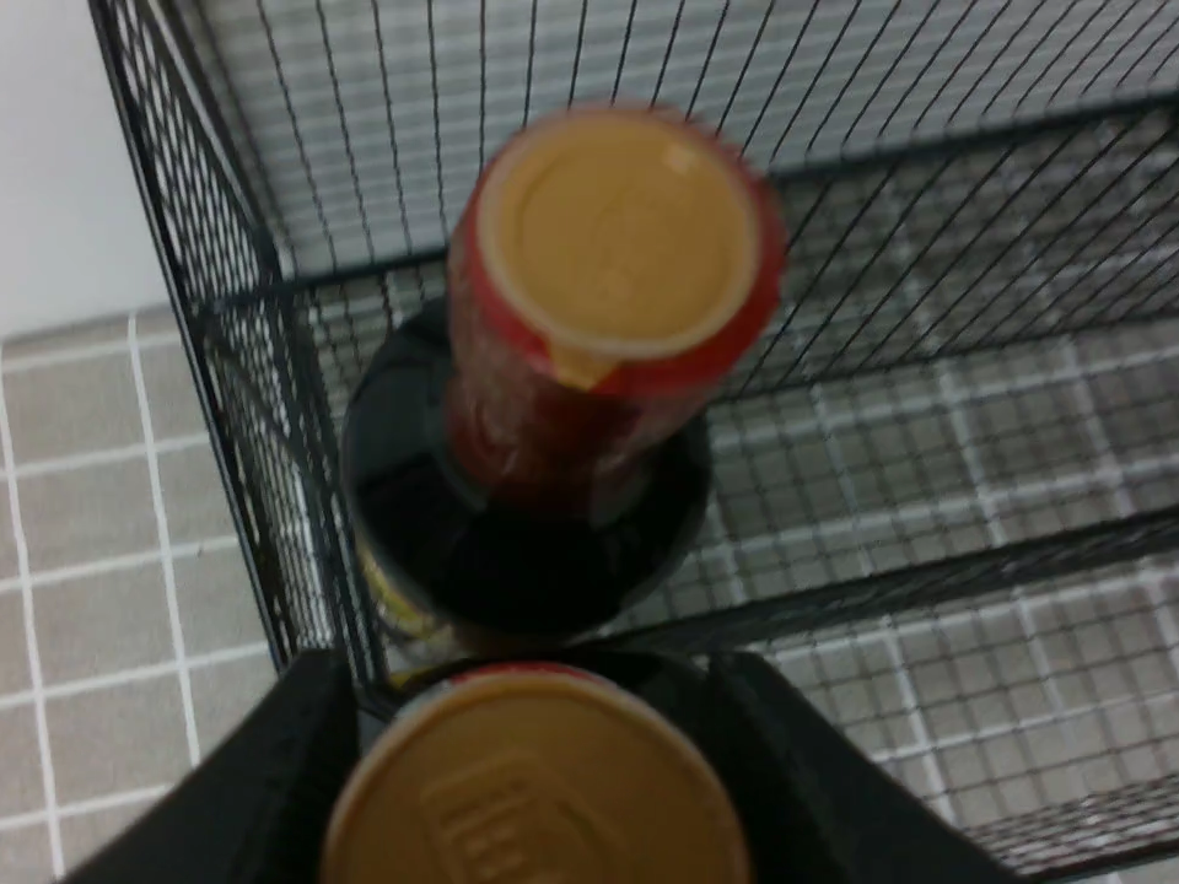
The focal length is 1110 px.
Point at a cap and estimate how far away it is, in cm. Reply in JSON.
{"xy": [533, 781], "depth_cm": 9.0}
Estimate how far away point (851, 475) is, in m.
0.406
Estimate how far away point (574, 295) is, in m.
0.108
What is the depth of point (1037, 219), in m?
0.443
